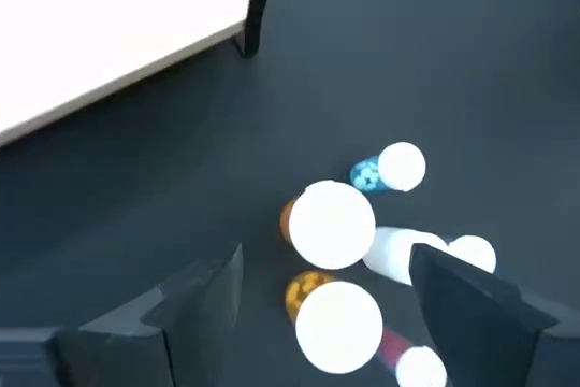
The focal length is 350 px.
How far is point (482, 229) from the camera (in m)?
0.278
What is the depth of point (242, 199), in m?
0.256
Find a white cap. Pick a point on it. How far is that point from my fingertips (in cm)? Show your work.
Where the fingertips would meet: at (328, 257), depth ~ 11.0 cm
White cap: at (339, 324), depth ~ 18.7 cm
Ahead = object depth - fingertip depth = 18.7 - 11.0 = 7.7 cm
Right of the fingertips ~ 1.3 cm
Down from the fingertips ~ 4.9 cm
Total distance = sqrt(ahead**2 + right**2 + down**2) = sqrt(7.7**2 + 1.3**2 + 4.9**2) = 9.2 cm
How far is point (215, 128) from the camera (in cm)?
25.4
